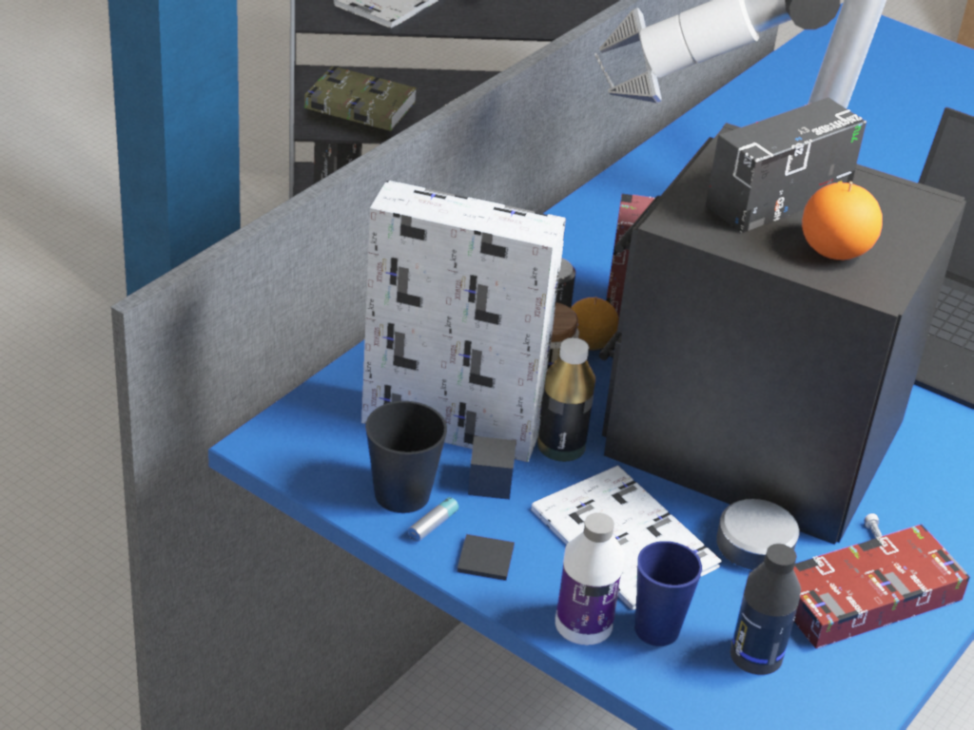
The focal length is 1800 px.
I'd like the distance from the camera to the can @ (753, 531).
The camera sees the can @ (753, 531) at a depth of 1.93 m.

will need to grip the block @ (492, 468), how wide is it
For the block @ (492, 468), the width is 0.05 m.

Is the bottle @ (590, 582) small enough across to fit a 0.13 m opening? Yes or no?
yes

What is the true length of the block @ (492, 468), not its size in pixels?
The physical length of the block @ (492, 468) comes to roughly 0.06 m.

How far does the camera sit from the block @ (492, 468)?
Along the camera's viewing axis, the block @ (492, 468) is 1.96 m out.

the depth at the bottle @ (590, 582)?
The distance from the camera to the bottle @ (590, 582) is 1.77 m.

